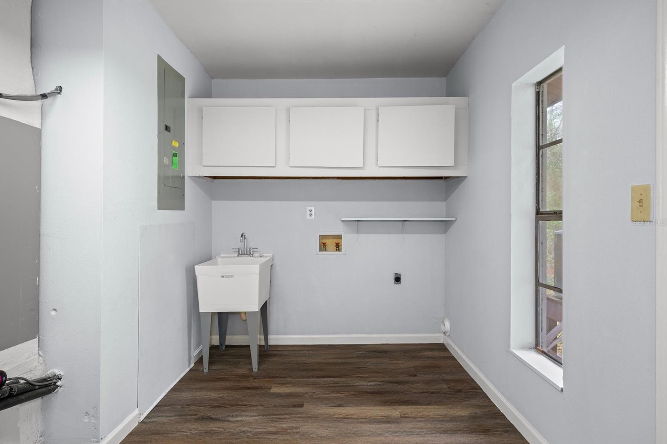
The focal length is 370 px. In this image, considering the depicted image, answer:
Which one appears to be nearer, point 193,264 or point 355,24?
point 355,24

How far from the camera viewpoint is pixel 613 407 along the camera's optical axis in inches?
56.3

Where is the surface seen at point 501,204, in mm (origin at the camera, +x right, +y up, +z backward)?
(1093, 113, -2385)

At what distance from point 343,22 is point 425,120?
101cm

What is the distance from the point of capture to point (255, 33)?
2.74 m

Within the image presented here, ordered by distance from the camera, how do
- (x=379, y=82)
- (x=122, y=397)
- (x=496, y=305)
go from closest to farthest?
(x=122, y=397)
(x=496, y=305)
(x=379, y=82)

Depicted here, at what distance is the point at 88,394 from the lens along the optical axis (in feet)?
6.17

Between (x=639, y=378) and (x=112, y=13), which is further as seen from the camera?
(x=112, y=13)

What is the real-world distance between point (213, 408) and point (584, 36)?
2887 millimetres

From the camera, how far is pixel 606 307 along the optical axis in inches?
57.8

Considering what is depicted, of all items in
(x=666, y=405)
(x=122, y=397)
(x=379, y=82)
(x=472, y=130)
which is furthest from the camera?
(x=379, y=82)

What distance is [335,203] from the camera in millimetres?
3609

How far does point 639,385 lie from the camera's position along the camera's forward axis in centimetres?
131

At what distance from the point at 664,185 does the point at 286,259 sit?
2.90 meters

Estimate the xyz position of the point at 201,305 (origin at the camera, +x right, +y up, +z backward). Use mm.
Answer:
(-1040, -657, -2877)

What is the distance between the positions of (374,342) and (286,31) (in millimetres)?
2838

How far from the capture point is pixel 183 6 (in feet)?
7.86

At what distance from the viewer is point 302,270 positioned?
3615 mm

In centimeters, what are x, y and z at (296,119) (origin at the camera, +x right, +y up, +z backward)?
(-31, 86, -306)

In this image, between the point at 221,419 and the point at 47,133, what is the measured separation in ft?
6.20

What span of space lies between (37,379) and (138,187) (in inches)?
43.7

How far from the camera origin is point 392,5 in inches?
94.5

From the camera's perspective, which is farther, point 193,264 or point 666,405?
point 193,264
